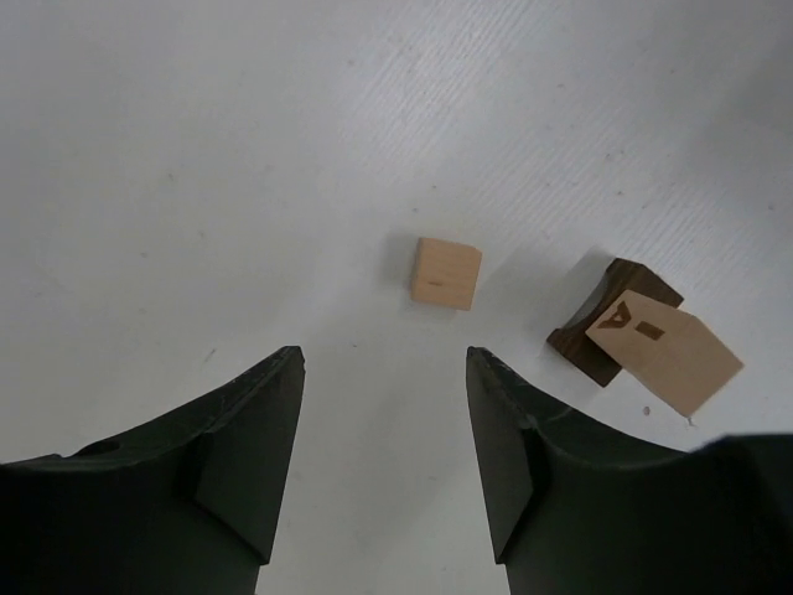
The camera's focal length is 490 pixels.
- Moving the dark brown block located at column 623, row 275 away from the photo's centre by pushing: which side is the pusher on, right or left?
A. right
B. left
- B
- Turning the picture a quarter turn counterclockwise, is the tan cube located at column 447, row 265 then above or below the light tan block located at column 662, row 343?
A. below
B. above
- A
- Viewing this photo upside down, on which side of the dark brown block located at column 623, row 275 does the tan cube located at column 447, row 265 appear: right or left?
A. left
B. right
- B
